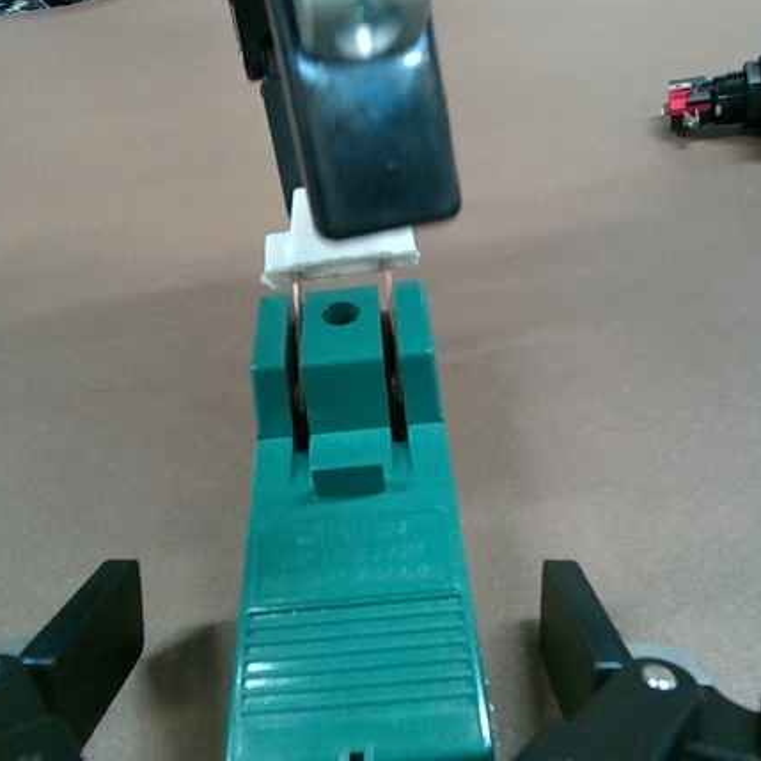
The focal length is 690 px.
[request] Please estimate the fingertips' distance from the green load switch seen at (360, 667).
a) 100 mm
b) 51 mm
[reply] b
